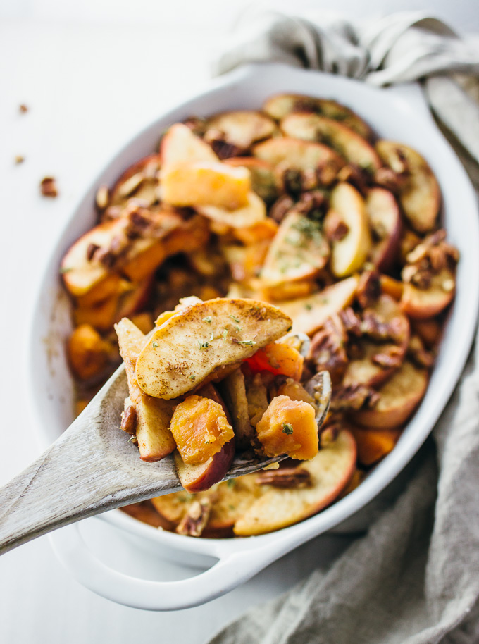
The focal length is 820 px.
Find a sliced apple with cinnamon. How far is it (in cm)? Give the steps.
Pixel: (205, 343)
Edges: (137, 375), (278, 309)
Apparent size = sqrt((278 - 137)^2 + (375 - 309)^2) = 156 px
Physical size: about 5.9 cm
Depth = focal length * physical size / apparent size = 820 * 5.9 / 156 = 31.0 cm
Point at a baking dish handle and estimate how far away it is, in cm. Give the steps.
Pixel: (147, 587)
Edges: (63, 564), (251, 577)
Apparent size = sqrt((251 - 63)^2 + (577 - 564)^2) = 188 px
Physical size: about 8.1 cm
Depth = focal length * physical size / apparent size = 820 * 8.1 / 188 = 35.3 cm
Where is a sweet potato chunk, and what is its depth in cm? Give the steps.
Pixel: (199, 429)
Edges: (198, 462), (201, 396)
Apparent size = sqrt((201 - 198)^2 + (462 - 396)^2) = 66 px
Physical size: about 2.5 cm
Depth = focal length * physical size / apparent size = 820 * 2.5 / 66 = 31.1 cm
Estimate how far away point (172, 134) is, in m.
0.474
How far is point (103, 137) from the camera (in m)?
0.539
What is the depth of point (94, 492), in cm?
31.1
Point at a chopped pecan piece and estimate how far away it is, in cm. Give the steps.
Pixel: (330, 348)
Edges: (331, 316), (332, 380)
Apparent size = sqrt((332 - 331)^2 + (380 - 316)^2) = 64 px
Physical size: about 3.2 cm
Depth = focal length * physical size / apparent size = 820 * 3.2 / 64 = 41.0 cm
